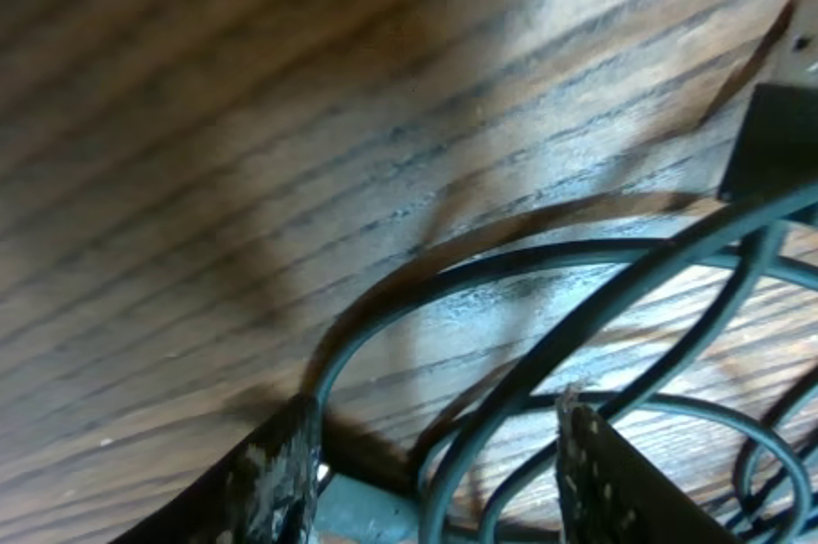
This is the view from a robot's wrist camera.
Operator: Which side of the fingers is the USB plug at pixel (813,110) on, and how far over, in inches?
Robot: For the USB plug at pixel (813,110): 2.1 inches right.
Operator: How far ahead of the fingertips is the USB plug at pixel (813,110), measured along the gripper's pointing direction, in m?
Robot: Looks like 0.011 meters.
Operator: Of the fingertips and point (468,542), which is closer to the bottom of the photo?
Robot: Point (468,542) is nearer the bottom of the photo than the fingertips.
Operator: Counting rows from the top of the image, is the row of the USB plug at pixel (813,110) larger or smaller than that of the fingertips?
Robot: The row number is smaller for the USB plug at pixel (813,110).
